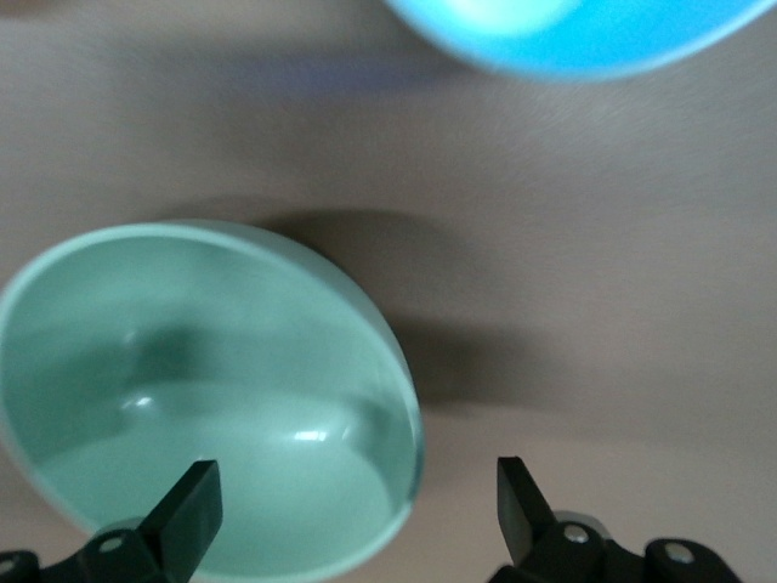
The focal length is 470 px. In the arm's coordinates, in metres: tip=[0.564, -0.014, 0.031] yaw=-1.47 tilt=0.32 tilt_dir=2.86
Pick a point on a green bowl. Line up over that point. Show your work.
Green bowl: pixel (165, 345)
Going straight down, the gripper lands at: (368, 428)
Offset right in the picture ~ -0.082 m
Offset up in the picture ~ 0.028 m
Picture right, in the arm's axes = (cos(yaw), sin(yaw)) = (cos(-1.47), sin(-1.47)) = (0.101, -0.995)
Picture up, in the arm's axes = (-sin(yaw), cos(yaw)) = (0.995, 0.101)
Move = offset right * picture right + offset up * picture up = -0.082 * (0.101, -0.995) + 0.028 * (0.995, 0.101) = (0.020, 0.084) m
Target = tip + move = (0.564, -0.014) + (0.020, 0.084) = (0.584, 0.070) m
Length of the move = sqrt(0.020**2 + 0.084**2) = 0.086 m
Already lined up (within 0.02 m)? 0.086 >= 0.02, so no
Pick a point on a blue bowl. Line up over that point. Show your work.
Blue bowl: pixel (556, 39)
Going straight down, the gripper lands at: (368, 428)
Offset right in the picture ~ 0.054 m
Offset up in the picture ~ 0.132 m
Picture right, in the arm's axes = (cos(yaw), sin(yaw)) = (cos(-1.47), sin(-1.47)) = (0.101, -0.995)
Picture up, in the arm's axes = (-sin(yaw), cos(yaw)) = (0.995, 0.101)
Move = offset right * picture right + offset up * picture up = 0.054 * (0.101, -0.995) + 0.132 * (0.995, 0.101) = (0.137, -0.040) m
Target = tip + move = (0.564, -0.014) + (0.137, -0.040) = (0.701, -0.054) m
Length of the move = sqrt(0.137**2 + (-0.040)**2) = 0.143 m
Already lined up (within 0.02 m)? 0.143 >= 0.02, so no
